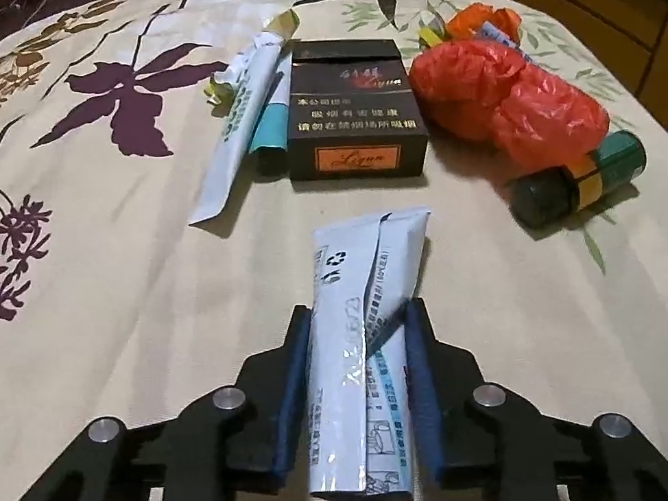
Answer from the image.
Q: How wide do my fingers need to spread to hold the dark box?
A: 5.3 cm.
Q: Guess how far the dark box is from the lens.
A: 16.3 cm.
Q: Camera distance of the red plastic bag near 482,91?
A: 15.5 cm.
